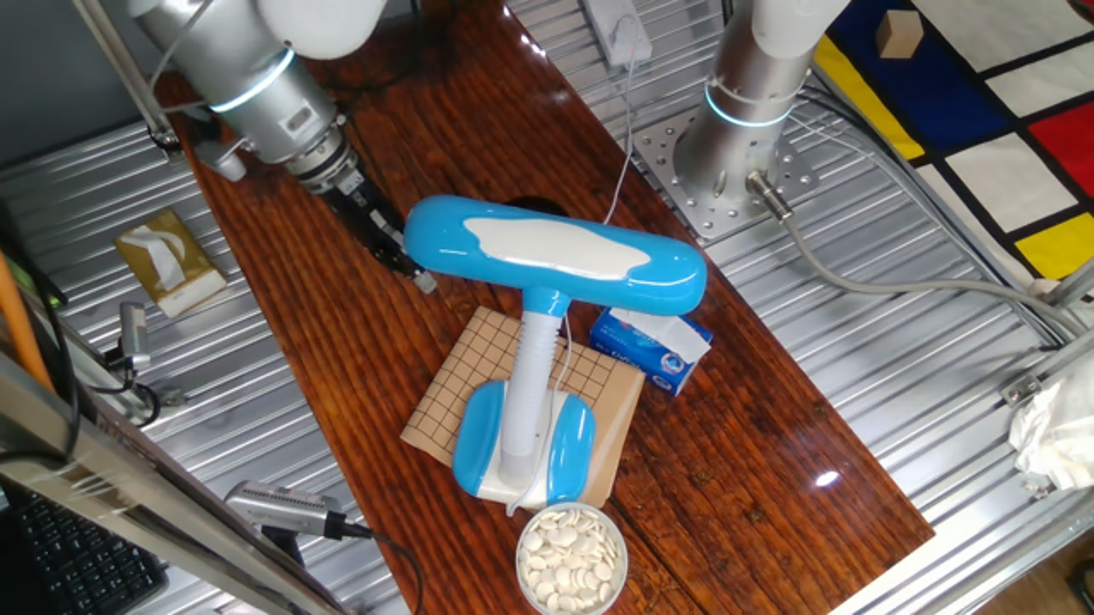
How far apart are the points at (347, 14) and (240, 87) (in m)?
0.170
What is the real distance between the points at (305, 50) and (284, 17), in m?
0.030
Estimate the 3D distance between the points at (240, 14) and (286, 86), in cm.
8.3
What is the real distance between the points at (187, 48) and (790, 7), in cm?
63.6
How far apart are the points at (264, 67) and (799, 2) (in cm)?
58.0
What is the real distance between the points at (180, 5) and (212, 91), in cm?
8.2
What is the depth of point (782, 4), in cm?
88.5
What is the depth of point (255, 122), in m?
0.775
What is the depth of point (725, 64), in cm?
102.4
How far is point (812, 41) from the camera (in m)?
0.951
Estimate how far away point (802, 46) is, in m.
0.954
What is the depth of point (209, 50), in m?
0.720
